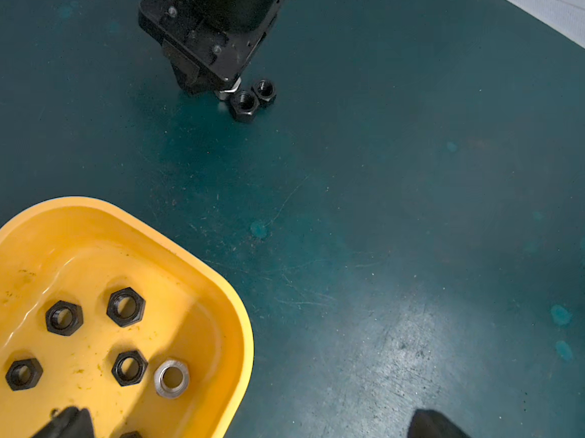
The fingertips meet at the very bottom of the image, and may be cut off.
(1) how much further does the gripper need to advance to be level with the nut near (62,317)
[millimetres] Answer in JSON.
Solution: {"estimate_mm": 127}
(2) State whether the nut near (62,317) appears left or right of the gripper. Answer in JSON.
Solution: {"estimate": "left"}
